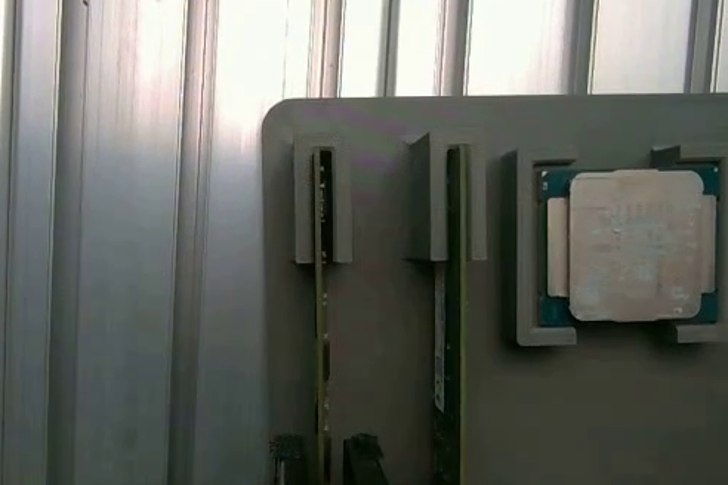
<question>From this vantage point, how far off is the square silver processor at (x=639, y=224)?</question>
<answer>~0.16 m.</answer>
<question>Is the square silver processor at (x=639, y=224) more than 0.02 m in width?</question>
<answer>Yes.</answer>
